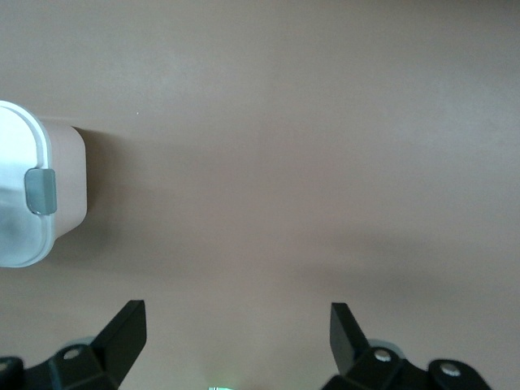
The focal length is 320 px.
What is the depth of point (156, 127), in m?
0.560
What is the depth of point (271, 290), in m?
0.612
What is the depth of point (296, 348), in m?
0.634
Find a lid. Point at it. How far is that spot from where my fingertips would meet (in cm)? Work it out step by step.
Where the fingertips would meet: at (241, 310), depth ≈ 16.4 cm
Lid: at (28, 180), depth ≈ 42.3 cm
Forward = object depth − fingertip depth = 42.3 − 16.4 = 25.9 cm
Right of the fingertips ≈ -30.7 cm
Down from the fingertips ≈ -8.1 cm
Total distance = √(forward² + right² + down²) = √(25.9² + (-30.7)² + (-8.1)²) = 41.0 cm
